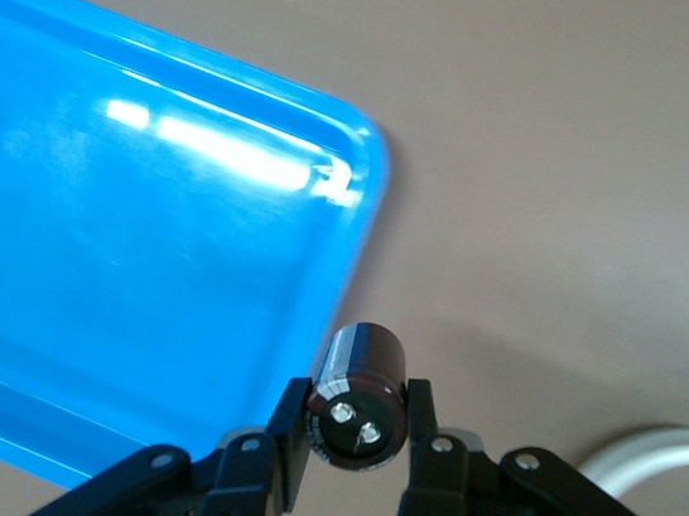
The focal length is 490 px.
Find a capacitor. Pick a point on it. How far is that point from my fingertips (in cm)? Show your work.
Where the fingertips would meet: pixel (358, 425), depth ~ 16.4 cm
Capacitor: pixel (359, 396), depth ~ 13.5 cm
Ahead = object depth - fingertip depth = 13.5 - 16.4 = -2.9 cm
Right of the fingertips ~ 0.2 cm
Down from the fingertips ~ -1.9 cm
Distance = sqrt(ahead**2 + right**2 + down**2) = sqrt((-2.9)**2 + 0.2**2 + (-1.9)**2) = 3.5 cm
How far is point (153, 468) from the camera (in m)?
0.106
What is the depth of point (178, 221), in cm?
30.3
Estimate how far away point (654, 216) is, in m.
0.291
